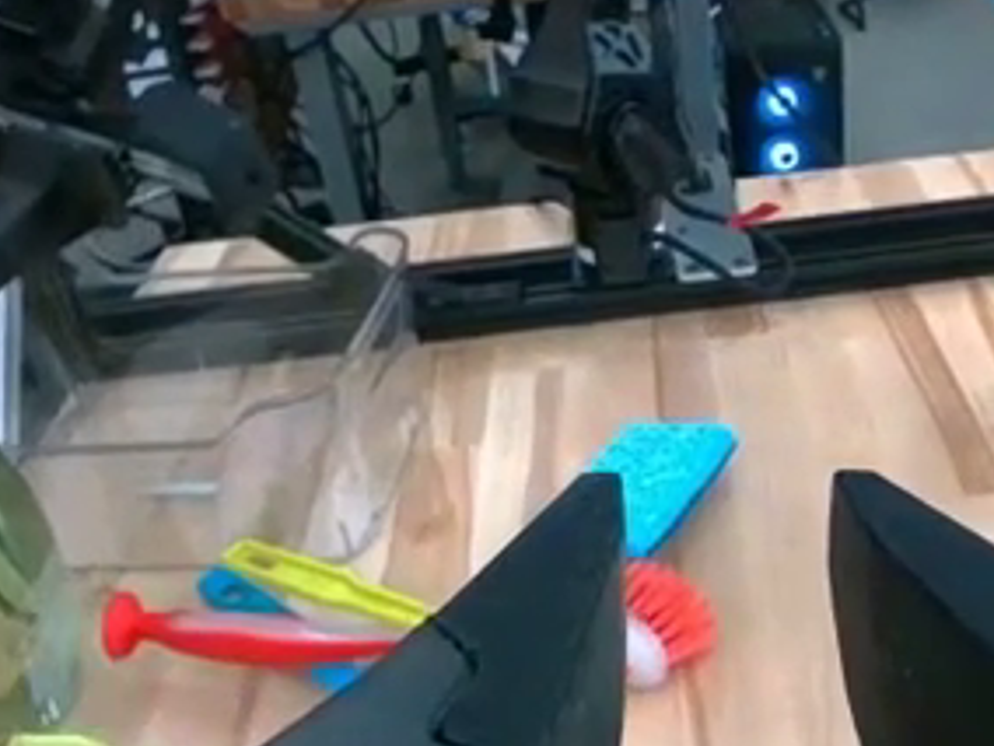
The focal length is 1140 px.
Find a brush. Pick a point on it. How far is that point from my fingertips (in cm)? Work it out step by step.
Where the fingertips would meet: pixel (753, 538), depth ≈ 10.9 cm
Brush: pixel (666, 611), depth ≈ 47.4 cm
Ahead = object depth − fingertip depth = 47.4 − 10.9 = 36.5 cm
Right of the fingertips ≈ 0.0 cm
Down from the fingertips ≈ 9.2 cm
Straight-line distance = √(ahead² + right² + down²) = √(36.5² + 0.0² + 9.2²) = 37.6 cm
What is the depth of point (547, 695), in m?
0.066
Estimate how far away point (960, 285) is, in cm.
72.1
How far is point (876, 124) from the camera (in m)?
3.075
